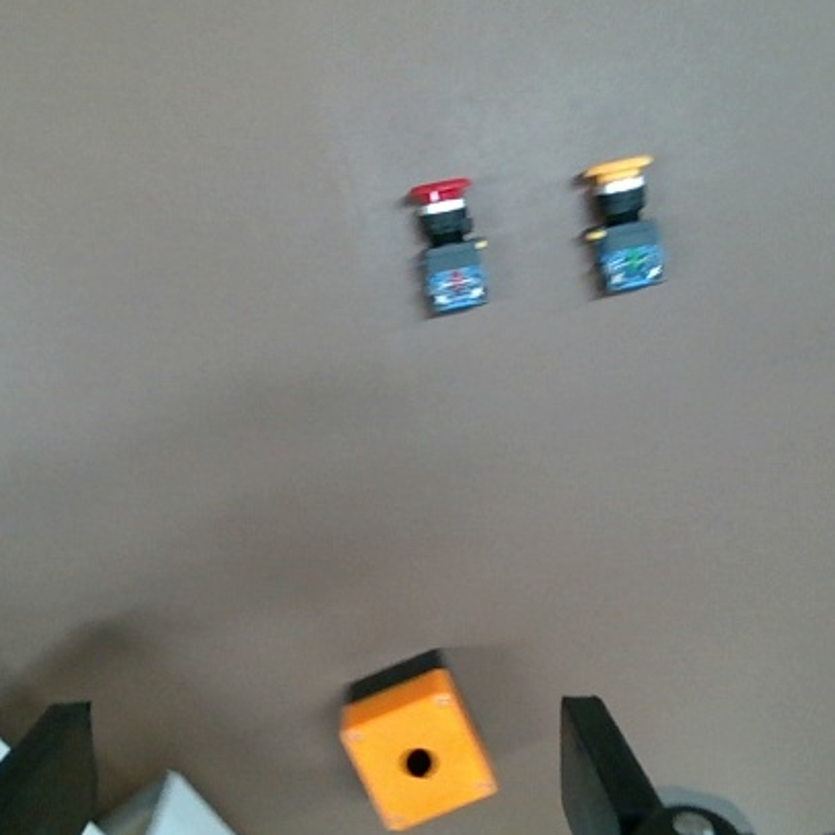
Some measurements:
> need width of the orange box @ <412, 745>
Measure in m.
0.078 m
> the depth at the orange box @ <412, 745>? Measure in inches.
19.5 in
